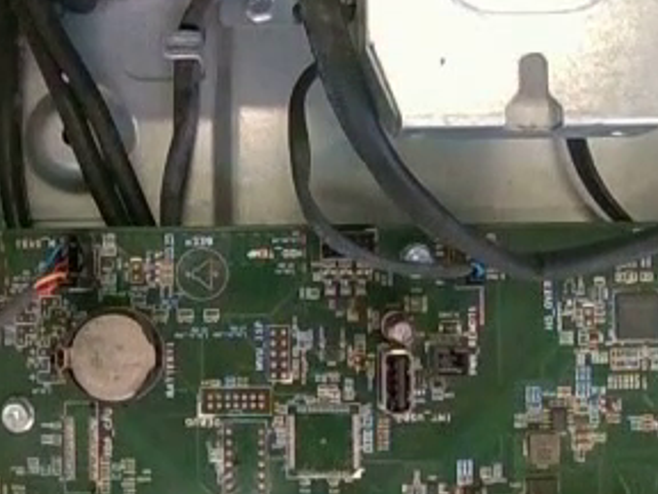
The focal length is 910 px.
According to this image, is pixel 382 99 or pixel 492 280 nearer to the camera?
pixel 382 99

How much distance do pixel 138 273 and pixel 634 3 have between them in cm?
12.6

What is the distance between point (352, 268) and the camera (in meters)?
0.213

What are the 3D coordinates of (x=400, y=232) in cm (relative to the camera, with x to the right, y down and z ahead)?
(1.7, -0.3, 21.3)

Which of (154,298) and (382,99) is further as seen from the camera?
(154,298)

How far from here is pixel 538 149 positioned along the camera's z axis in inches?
8.98

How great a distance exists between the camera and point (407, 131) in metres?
0.137

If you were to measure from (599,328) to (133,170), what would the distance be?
0.120m

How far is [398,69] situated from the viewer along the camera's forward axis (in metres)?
0.133

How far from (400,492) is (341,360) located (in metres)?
0.034

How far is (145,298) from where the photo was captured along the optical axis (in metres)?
0.212

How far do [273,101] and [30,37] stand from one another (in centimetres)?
6.2

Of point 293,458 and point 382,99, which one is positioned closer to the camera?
point 382,99

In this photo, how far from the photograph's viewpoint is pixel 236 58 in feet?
0.751

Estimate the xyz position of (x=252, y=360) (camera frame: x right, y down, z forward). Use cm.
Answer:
(-1.8, 2.6, 21.2)

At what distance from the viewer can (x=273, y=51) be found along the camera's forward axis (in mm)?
229

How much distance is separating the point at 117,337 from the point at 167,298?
0.049ft

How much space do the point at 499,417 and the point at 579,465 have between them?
22mm

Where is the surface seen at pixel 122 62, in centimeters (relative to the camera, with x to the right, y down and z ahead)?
(-5.3, -4.7, 23.1)

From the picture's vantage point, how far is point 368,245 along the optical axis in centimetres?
21.0

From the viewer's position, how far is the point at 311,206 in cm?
21.6
